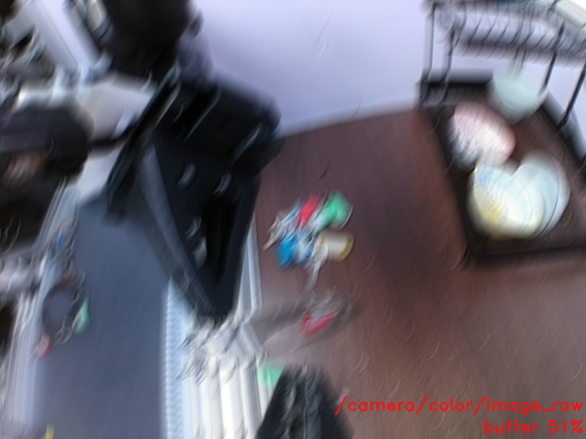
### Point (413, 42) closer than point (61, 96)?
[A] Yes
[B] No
B

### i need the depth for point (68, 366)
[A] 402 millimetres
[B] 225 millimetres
A

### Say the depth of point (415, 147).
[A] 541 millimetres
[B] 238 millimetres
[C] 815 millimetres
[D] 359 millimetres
A

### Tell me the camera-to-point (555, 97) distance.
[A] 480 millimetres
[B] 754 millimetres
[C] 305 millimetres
A

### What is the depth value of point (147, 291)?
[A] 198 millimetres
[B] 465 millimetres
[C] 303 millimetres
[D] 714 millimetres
B

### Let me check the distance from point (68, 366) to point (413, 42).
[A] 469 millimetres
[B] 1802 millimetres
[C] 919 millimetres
C

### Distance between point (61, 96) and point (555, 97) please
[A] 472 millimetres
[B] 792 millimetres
B

